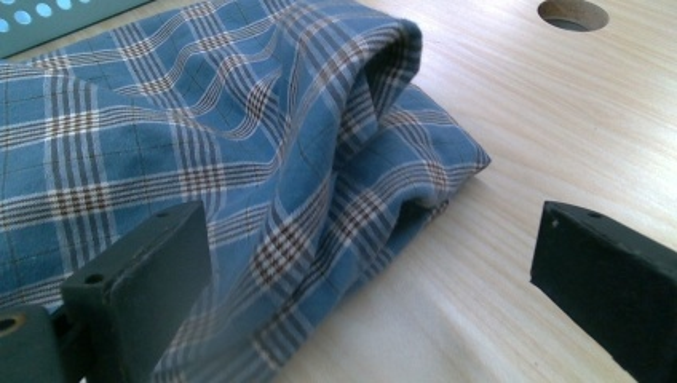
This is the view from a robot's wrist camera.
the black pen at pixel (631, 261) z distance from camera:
Black pen not found
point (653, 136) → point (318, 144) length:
20.5 centimeters
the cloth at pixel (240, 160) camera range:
15.2 centimeters
